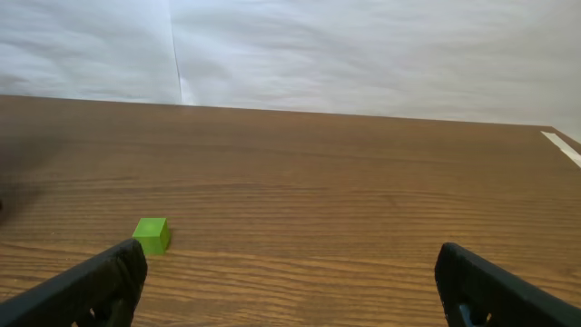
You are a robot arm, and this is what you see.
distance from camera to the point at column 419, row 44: 56.0 cm.
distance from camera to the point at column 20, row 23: 55.6 cm.
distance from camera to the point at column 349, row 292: 27.9 cm.
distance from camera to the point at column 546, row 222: 37.8 cm.
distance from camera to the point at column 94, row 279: 7.5 cm.
